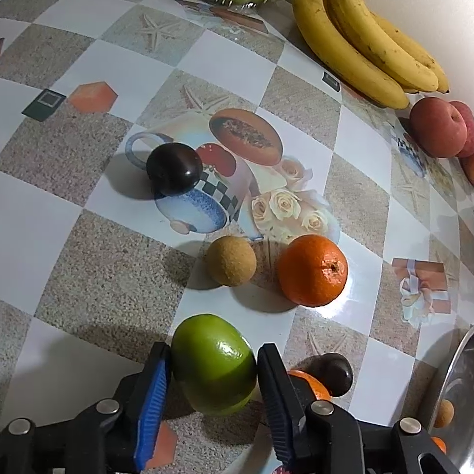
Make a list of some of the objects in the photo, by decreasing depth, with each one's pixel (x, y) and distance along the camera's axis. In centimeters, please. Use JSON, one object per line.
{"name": "red peach", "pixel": [439, 127], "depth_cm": 22.6}
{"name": "dark purple round fruit", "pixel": [333, 370], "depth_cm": 15.3}
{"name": "orange fruit", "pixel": [312, 271], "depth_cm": 14.5}
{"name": "dark purple round fruit", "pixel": [173, 168], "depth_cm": 14.2}
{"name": "orange fruit", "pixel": [320, 392], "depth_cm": 13.5}
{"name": "green fruit", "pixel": [214, 367], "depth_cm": 10.9}

